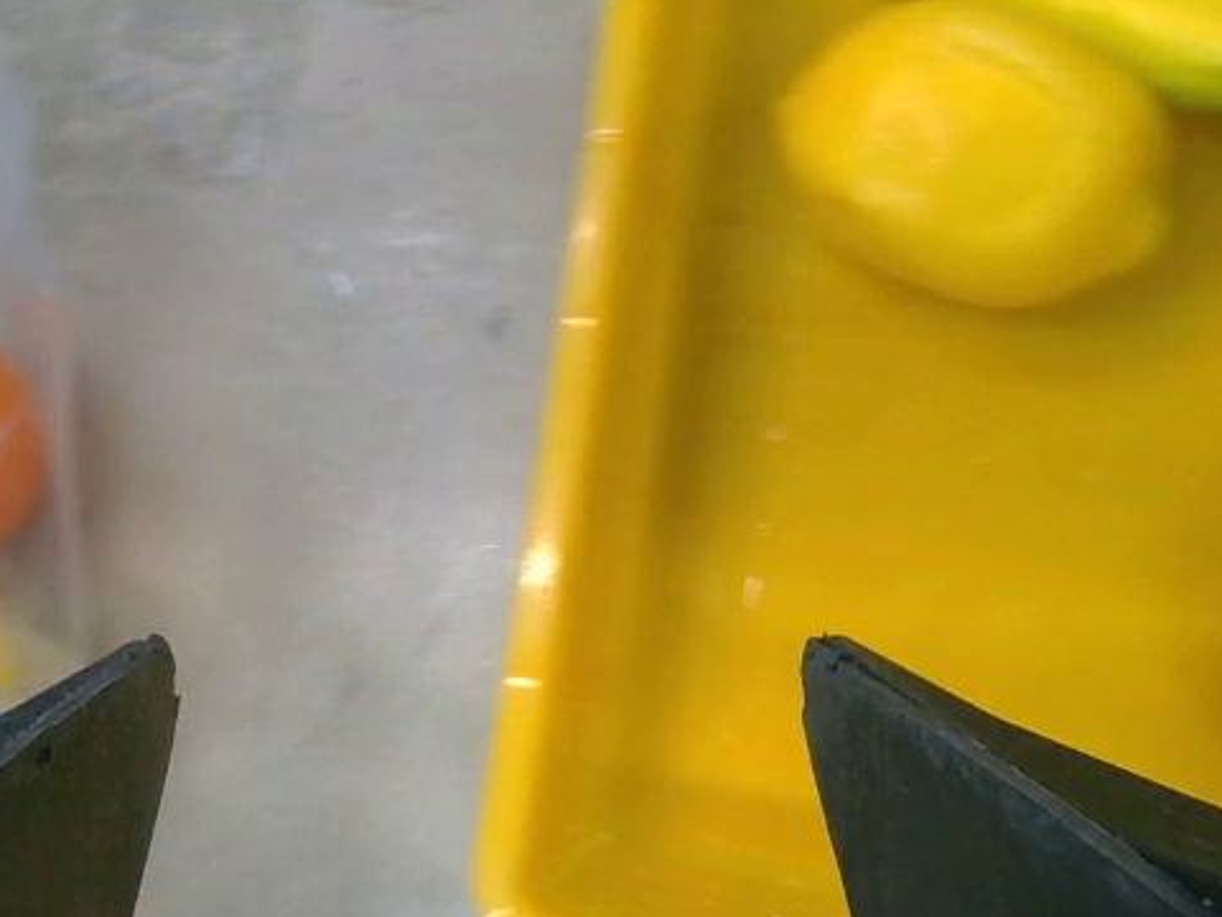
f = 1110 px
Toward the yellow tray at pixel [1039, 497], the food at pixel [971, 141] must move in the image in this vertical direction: down.
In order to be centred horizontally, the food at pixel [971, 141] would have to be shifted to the left.
